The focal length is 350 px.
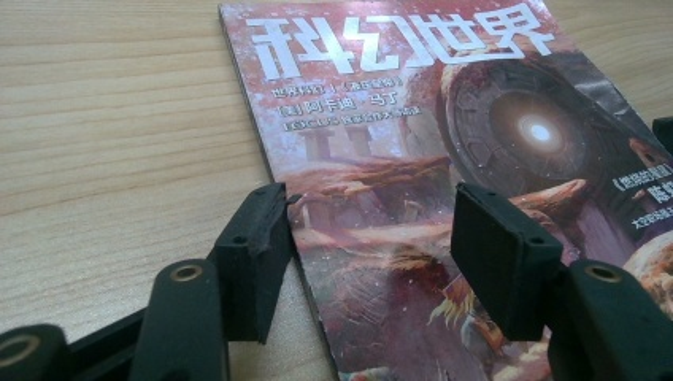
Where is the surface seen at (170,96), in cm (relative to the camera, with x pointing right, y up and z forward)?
(-6.5, 3.7, 13.3)

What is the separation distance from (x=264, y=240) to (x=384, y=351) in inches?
1.56

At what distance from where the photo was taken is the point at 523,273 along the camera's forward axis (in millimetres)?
67

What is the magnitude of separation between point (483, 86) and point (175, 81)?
0.137 m

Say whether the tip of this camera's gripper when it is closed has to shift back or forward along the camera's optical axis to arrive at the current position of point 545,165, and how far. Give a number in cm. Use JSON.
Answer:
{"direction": "forward", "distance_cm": 2.2}

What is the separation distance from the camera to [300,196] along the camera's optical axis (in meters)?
0.101

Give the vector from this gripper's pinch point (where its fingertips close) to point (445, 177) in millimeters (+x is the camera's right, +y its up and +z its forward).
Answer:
(28, 12, 5)

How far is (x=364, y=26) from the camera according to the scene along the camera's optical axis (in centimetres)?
17.2

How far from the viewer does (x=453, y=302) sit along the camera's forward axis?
0.091 meters

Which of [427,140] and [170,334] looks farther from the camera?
[427,140]

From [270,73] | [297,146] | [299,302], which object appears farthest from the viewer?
[270,73]

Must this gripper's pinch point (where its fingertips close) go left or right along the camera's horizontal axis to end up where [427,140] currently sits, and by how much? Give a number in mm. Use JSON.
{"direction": "right", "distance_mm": 25}

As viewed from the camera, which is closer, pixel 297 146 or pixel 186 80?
pixel 297 146

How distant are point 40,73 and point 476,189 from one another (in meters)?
0.156

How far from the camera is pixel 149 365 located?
0.145ft

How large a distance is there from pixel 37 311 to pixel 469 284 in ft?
0.374

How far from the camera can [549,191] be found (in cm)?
12.6

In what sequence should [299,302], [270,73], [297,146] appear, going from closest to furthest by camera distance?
[299,302]
[297,146]
[270,73]

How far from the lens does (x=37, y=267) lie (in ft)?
0.307

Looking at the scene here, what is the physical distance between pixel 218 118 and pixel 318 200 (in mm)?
60

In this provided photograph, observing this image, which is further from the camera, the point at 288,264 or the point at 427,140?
the point at 427,140

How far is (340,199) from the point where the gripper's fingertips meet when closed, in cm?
1.5

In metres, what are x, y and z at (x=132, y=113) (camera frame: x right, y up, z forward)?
(-0.075, 0.028, 0.126)

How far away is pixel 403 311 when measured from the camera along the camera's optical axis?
0.088 m

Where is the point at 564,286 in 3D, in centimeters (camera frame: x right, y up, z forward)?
(4.1, -1.7, 6.1)

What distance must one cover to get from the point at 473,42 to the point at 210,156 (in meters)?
0.147

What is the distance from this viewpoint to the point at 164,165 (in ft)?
0.385
